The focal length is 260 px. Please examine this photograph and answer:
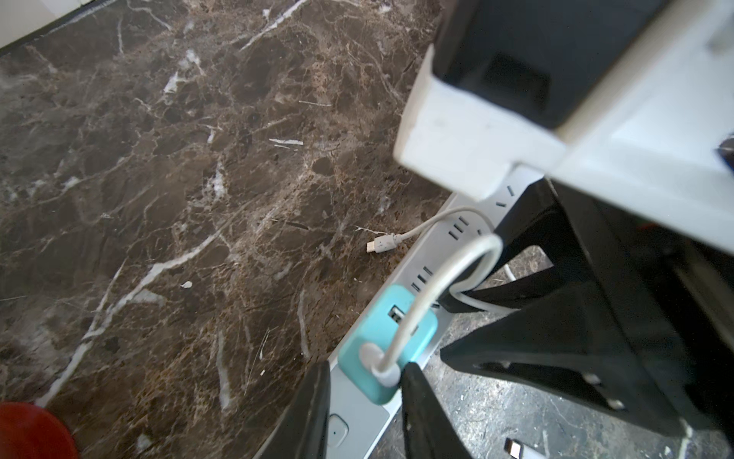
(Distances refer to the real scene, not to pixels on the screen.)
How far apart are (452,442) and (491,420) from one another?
0.151 m

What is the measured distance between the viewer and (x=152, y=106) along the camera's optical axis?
0.649ft

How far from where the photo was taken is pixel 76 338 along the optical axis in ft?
0.505

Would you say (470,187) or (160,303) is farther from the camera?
(160,303)

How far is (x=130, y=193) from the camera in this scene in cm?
17.9

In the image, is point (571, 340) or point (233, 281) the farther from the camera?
point (233, 281)

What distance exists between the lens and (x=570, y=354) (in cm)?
7.3

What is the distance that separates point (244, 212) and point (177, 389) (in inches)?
4.32

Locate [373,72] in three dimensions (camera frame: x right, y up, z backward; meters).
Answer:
(0.009, 0.134, -0.235)

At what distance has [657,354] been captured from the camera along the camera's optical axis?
0.199ft

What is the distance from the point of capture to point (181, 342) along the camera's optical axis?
16.1cm

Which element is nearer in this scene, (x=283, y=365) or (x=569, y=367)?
(x=569, y=367)

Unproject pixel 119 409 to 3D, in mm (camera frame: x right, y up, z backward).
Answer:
(-141, -98, -148)

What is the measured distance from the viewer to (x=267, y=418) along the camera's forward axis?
157 mm

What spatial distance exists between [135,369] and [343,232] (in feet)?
0.490

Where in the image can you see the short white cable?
(447, 279)

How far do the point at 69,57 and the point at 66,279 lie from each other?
0.539 feet

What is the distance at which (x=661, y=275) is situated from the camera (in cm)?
7.1
